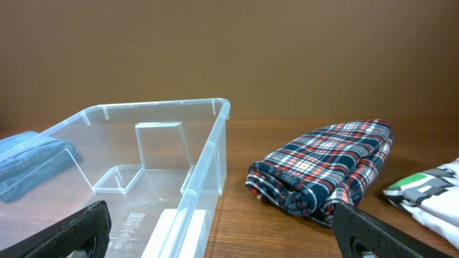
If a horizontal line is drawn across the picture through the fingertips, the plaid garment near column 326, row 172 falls above it.
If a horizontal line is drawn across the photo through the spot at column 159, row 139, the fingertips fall below it.
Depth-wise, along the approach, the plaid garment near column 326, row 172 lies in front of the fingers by 18.8 centimetres.
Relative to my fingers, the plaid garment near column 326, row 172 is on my right.
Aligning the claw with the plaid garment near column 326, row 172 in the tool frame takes 13.2 centimetres to the right and 11.2 centimetres down.
